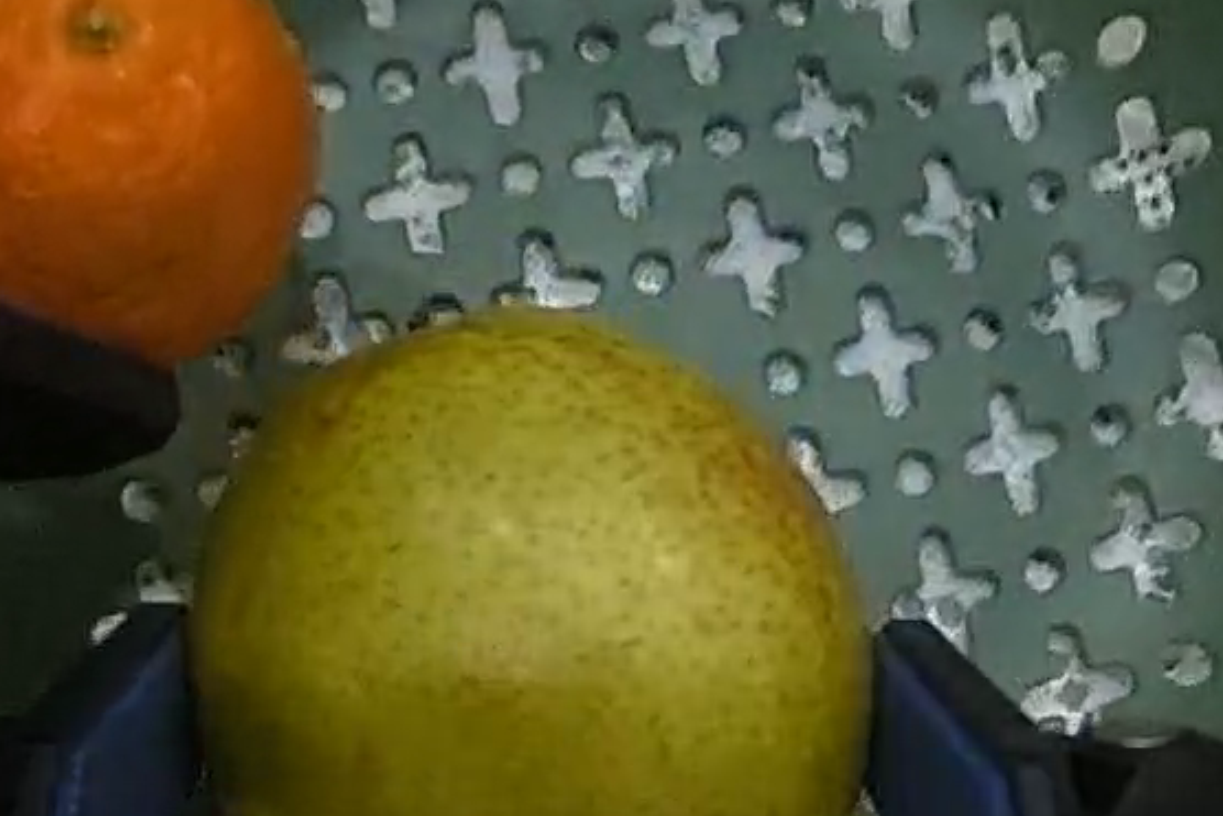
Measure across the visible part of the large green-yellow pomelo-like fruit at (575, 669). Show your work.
Real size ≈ 5.4 cm
Opposite edges: (212, 774), (857, 589)
Apparent size = √((857 - 212)² + (774 - 589)²) = 671 px
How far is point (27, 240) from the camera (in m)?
0.125
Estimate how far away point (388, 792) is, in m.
0.117
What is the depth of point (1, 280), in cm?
12.6
